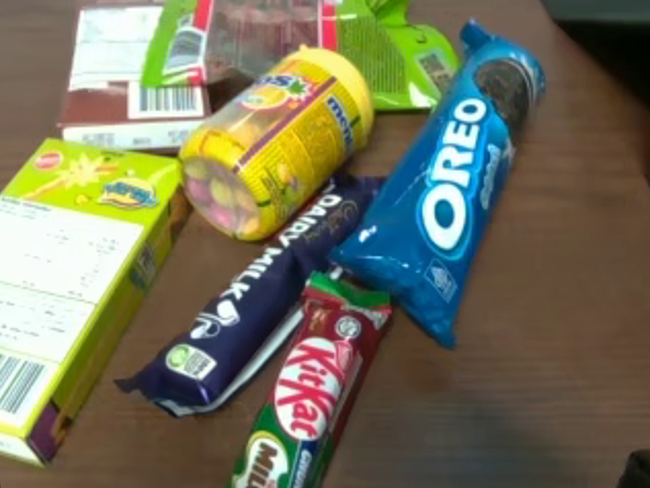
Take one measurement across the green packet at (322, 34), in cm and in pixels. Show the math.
True span: about 17.3 cm
Opposite edges: (158, 18), (451, 47)
Apparent span = sqrt((451 - 158)^2 + (47 - 18)^2) = 294 px
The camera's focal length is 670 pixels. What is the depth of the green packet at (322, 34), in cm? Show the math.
Depth = focal length * true span / apparent span = 670 * 17.3 / 294 = 39.4 cm
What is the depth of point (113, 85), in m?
0.350
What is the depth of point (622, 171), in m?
0.328
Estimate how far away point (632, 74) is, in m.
0.384
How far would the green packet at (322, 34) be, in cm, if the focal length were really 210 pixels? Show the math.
Depth = focal length * true span / apparent span = 210 * 17.3 / 294 = 12.4 cm
